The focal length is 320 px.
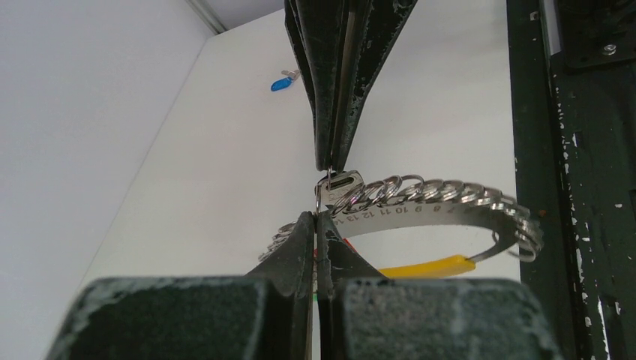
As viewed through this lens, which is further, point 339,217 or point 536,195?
point 536,195

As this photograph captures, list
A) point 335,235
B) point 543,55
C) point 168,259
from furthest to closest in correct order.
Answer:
point 168,259 → point 543,55 → point 335,235

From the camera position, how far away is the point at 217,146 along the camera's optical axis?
598mm

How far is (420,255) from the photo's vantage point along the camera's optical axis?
0.32 m

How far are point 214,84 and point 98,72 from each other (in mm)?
221

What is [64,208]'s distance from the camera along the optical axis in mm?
577

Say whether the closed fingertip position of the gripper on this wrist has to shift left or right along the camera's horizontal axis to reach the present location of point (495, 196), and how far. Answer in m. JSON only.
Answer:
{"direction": "right", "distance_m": 0.077}

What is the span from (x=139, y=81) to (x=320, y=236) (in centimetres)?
75.6

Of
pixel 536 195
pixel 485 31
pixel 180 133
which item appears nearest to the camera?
pixel 536 195

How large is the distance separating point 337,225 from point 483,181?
9.48 inches

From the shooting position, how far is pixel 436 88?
0.42m

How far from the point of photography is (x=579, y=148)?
298 millimetres

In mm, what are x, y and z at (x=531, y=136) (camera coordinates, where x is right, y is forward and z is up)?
(221, 336, 49)

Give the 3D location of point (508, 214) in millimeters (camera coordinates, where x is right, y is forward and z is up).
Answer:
(81, 139, -14)

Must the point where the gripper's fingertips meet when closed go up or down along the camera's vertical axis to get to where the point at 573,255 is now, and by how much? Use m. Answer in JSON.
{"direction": "down", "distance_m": 0.043}

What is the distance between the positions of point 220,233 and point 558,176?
42.3cm

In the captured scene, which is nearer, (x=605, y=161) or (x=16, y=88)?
(x=605, y=161)

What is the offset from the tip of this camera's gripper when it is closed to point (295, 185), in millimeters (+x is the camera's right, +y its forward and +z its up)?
(-34, 306, 13)

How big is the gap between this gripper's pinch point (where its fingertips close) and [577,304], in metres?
0.24

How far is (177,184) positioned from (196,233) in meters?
0.14

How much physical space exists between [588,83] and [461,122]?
0.12 meters

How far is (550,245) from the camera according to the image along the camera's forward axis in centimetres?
28.1

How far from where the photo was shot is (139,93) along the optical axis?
0.71 metres

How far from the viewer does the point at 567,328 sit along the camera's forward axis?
24.8 centimetres

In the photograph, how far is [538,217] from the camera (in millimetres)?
297

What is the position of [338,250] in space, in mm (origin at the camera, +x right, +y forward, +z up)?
(5, 97, -20)

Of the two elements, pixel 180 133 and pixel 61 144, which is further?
pixel 180 133
